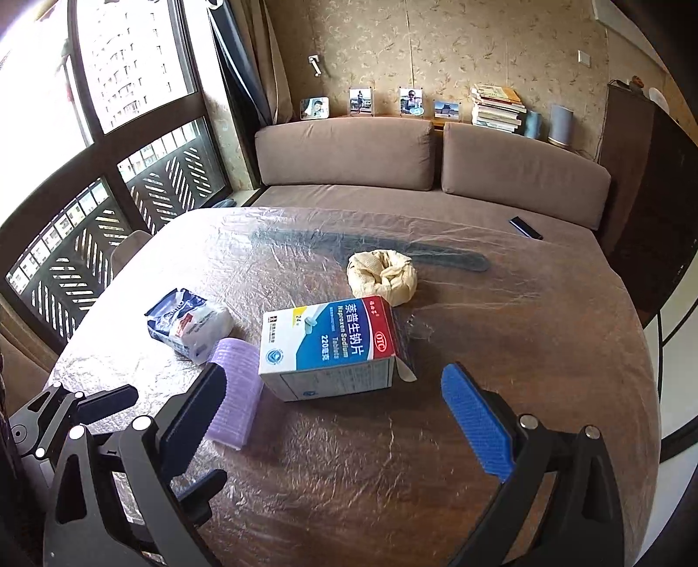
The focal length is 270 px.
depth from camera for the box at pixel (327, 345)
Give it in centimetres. 14.8 centimetres
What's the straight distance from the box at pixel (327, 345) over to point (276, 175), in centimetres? 148.1 centimetres
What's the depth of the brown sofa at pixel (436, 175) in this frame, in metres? 1.188 metres
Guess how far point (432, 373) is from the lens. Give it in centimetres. 17.4 centimetres
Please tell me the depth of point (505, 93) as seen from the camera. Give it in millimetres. 850 millimetres
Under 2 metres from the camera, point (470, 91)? yep
